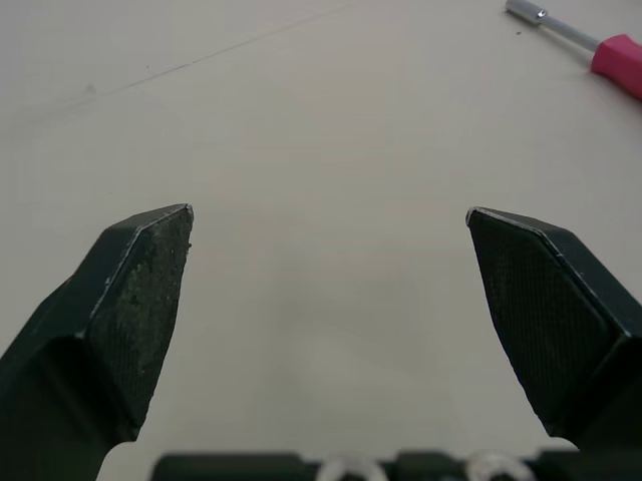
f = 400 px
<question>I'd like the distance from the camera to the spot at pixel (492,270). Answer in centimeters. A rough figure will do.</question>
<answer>9</answer>
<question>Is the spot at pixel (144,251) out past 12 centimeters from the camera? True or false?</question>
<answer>false</answer>
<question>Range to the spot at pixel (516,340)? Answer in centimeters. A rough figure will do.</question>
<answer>8</answer>
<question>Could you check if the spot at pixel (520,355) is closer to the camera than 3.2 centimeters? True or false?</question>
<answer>false</answer>
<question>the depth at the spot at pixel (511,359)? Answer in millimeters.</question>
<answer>78</answer>
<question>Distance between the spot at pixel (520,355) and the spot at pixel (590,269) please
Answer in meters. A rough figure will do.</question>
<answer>0.02</answer>
